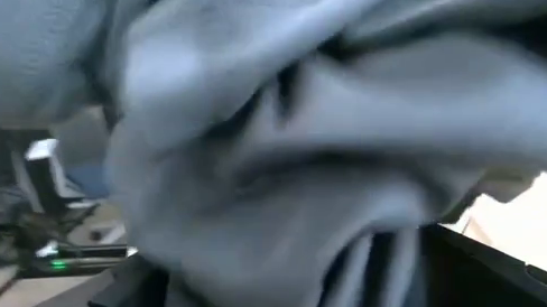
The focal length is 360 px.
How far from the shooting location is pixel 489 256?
7.7cm

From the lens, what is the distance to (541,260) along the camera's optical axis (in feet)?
1.40

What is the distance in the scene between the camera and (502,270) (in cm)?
7.0

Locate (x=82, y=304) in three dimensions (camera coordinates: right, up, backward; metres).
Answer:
(-0.031, -0.025, -0.058)

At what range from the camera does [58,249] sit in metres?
0.72

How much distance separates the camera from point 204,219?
0.226 ft

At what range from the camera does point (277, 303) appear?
0.06 m

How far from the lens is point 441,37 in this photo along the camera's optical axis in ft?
0.20

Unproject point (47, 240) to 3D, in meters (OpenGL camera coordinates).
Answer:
(-0.444, -0.171, -0.707)

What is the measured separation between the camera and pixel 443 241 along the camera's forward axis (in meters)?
0.09

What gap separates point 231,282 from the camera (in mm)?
65
